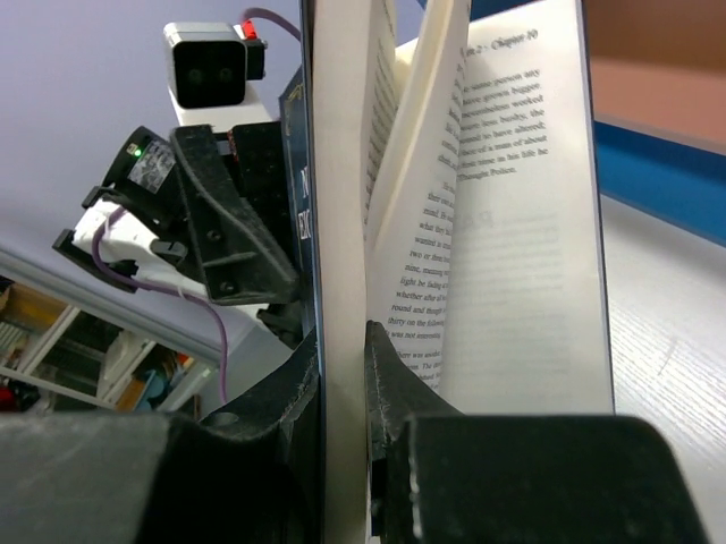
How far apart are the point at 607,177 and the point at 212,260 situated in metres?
0.424

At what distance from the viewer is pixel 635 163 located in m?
0.456

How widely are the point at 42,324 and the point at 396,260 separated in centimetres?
242.2

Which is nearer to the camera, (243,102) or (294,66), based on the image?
(243,102)

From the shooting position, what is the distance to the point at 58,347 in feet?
7.580

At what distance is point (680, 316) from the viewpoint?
0.369m

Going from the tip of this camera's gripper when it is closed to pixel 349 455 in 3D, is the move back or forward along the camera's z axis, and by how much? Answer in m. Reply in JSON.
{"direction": "back", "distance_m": 0.044}

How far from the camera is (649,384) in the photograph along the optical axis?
36.0 cm

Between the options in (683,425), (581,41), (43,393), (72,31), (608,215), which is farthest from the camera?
(43,393)

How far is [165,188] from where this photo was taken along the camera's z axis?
309 millimetres

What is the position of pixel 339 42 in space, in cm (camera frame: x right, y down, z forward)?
(-0.6, -5.2, 10.0)

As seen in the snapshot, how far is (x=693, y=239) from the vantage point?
393mm

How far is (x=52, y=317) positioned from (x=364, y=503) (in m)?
2.411

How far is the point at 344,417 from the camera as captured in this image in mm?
106

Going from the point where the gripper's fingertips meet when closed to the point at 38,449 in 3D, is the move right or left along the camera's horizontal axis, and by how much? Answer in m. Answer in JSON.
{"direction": "left", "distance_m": 0.019}

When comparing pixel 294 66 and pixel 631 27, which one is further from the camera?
pixel 294 66

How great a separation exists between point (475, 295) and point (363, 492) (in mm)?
90

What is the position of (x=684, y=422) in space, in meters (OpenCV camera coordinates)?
(0.240, 0.111, 0.332)

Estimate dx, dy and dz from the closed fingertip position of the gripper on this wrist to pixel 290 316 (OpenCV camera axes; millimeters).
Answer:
(-80, 29, 369)

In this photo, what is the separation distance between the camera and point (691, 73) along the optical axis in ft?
1.012

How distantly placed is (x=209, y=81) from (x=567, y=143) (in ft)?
0.687

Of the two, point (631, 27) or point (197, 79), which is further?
point (631, 27)

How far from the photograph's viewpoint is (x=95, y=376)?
2390mm

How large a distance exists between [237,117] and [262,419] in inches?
10.06

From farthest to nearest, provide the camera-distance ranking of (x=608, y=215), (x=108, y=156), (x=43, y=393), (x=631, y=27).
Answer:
1. (x=43, y=393)
2. (x=108, y=156)
3. (x=608, y=215)
4. (x=631, y=27)

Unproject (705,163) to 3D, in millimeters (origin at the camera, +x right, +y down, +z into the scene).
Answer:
(315, -103, 409)

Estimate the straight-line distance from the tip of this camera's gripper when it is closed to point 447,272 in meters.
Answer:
0.047
